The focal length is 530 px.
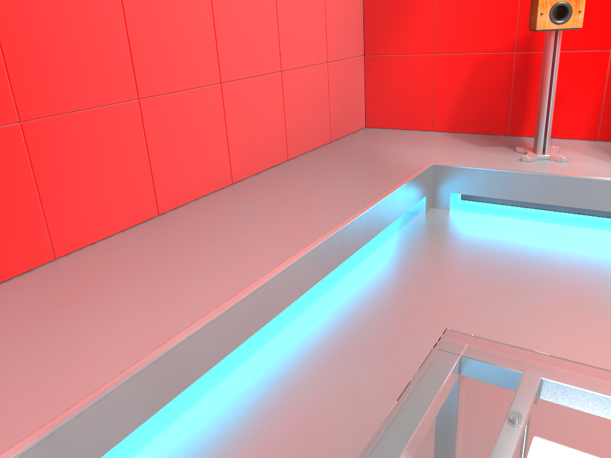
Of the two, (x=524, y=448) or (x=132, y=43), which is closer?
(x=524, y=448)

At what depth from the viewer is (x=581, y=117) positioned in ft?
10.1

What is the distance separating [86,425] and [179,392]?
0.93ft

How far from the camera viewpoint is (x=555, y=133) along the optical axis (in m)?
3.18

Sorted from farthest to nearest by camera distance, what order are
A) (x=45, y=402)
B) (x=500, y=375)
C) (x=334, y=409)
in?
1. (x=334, y=409)
2. (x=45, y=402)
3. (x=500, y=375)

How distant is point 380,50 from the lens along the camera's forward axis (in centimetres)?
359

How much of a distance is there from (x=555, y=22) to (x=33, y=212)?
2.41 metres

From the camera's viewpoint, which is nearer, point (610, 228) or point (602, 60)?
point (610, 228)

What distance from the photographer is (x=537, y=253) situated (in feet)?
7.56

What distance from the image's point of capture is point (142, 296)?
1.62 metres

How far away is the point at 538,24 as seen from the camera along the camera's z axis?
99.3 inches

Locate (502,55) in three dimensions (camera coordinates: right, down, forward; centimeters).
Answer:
(119, -104, 319)

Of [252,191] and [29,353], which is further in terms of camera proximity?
[252,191]

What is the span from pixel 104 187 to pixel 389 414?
72.5 inches

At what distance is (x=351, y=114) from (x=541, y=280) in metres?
1.95

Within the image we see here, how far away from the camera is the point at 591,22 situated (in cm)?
289

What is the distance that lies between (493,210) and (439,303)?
3.48 feet

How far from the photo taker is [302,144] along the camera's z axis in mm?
3186

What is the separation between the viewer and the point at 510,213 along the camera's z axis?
9.08 feet

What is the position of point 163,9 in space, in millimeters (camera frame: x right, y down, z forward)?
(-580, -899, 2164)

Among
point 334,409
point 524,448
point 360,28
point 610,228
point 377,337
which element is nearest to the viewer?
point 524,448

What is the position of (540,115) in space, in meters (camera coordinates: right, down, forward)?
(1.21, -0.58, 2.73)

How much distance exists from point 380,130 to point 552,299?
6.76 ft
